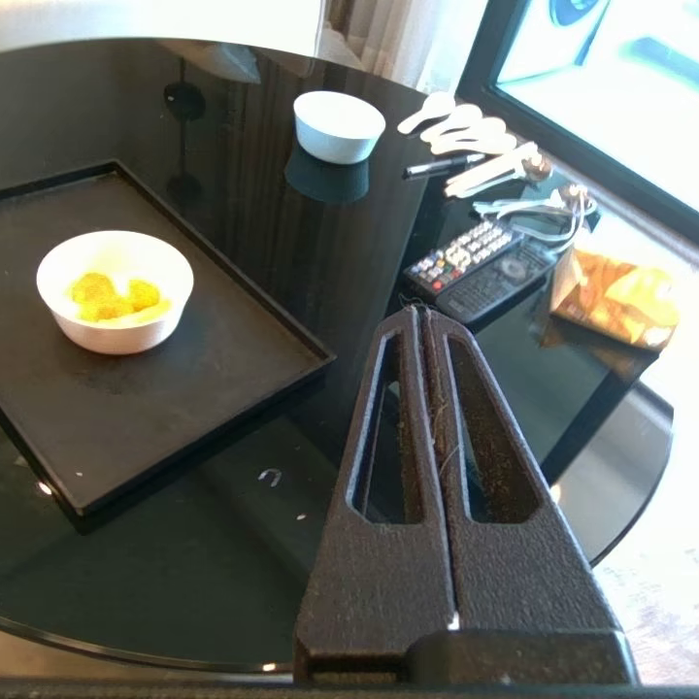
Centered and lined up on top of the white dish at (121, 253), would the tray at (104, 416) extend past both ends of it?
yes
Which one would be too big for the other's tight-fitting case, the tray at (104, 416) or the white dish at (121, 253)?
the tray
